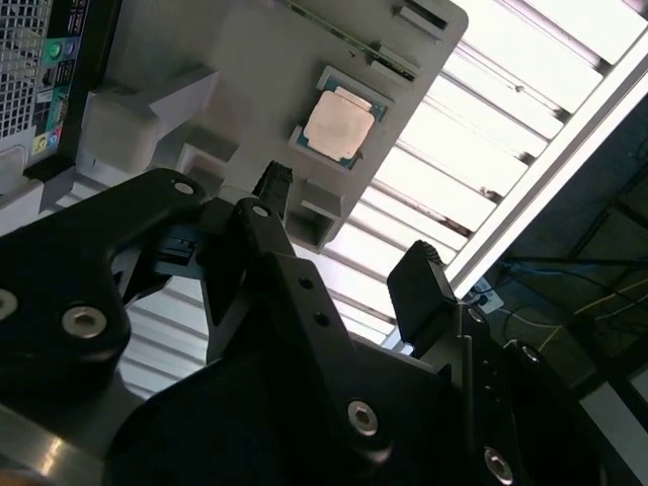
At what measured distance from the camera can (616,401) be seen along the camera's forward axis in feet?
4.80

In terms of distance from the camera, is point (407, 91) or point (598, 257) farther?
point (598, 257)

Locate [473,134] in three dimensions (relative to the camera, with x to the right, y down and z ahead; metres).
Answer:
(0.119, -0.084, 0.316)

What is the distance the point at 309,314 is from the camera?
0.08 m

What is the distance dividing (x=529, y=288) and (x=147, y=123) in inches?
54.49

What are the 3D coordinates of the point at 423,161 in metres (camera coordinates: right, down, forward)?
(0.083, -0.064, 0.328)

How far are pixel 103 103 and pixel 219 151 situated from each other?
127 mm

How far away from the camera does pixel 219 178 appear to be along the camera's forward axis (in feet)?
1.09

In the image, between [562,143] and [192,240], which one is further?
[562,143]

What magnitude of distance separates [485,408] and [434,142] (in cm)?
27.0

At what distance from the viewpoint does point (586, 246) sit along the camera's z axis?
1.23 metres

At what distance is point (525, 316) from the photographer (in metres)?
1.38

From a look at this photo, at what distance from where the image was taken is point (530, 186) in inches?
13.15

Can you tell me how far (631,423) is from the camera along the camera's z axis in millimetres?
1393

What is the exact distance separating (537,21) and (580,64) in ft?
0.15

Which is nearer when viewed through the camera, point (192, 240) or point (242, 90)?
point (192, 240)

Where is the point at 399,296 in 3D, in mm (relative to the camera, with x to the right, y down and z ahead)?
(28, 21, 148)

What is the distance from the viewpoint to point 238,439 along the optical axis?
0.202ft

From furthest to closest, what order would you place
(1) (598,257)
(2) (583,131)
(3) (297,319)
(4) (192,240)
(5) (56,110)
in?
1. (1) (598,257)
2. (2) (583,131)
3. (5) (56,110)
4. (4) (192,240)
5. (3) (297,319)

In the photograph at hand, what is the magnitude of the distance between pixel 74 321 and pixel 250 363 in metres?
0.03

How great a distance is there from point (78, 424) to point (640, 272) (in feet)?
5.34

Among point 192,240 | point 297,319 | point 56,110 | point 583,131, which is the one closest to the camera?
point 297,319

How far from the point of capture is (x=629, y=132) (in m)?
1.08
